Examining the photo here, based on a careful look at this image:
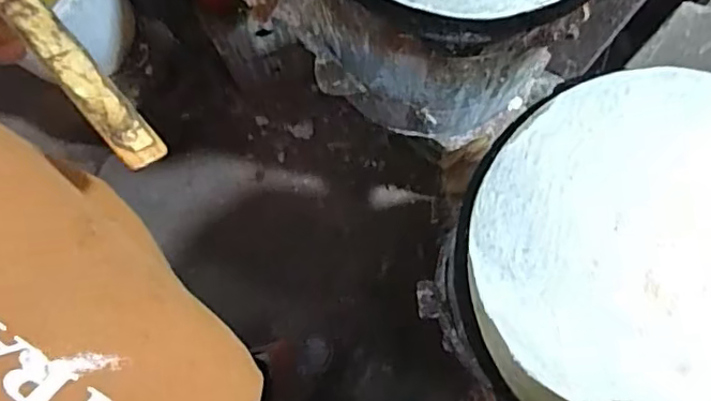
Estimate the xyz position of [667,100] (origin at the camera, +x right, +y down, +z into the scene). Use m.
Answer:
(0.288, -0.091, 0.562)

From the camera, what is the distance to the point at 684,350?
50.9 cm

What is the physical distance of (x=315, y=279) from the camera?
4.124 feet

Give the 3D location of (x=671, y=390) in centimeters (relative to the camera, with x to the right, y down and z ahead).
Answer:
(25.7, 15.4, 48.3)

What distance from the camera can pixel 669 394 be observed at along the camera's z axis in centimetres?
48.0

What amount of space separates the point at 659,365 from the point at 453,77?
0.409 metres

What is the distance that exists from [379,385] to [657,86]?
85.0cm

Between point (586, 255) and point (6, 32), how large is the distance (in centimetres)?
47.3

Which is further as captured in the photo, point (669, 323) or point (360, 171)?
point (360, 171)

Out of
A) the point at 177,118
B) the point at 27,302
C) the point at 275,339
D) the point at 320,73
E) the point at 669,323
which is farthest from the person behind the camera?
the point at 177,118

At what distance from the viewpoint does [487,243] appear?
0.558 meters

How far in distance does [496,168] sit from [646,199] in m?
0.138

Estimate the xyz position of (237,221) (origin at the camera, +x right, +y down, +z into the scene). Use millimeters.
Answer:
(-250, 46, 1304)

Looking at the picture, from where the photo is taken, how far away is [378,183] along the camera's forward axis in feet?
4.447

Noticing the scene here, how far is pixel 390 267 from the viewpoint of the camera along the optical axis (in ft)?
4.111

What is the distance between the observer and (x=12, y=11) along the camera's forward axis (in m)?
0.355

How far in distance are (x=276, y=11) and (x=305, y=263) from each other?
524 millimetres

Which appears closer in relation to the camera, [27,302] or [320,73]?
[27,302]

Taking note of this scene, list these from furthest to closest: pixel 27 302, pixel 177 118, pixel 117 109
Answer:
pixel 177 118 → pixel 117 109 → pixel 27 302

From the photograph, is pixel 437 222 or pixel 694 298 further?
pixel 437 222

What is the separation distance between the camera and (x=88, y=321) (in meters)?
0.281

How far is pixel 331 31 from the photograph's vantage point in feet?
2.714

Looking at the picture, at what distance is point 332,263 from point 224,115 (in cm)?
41.9
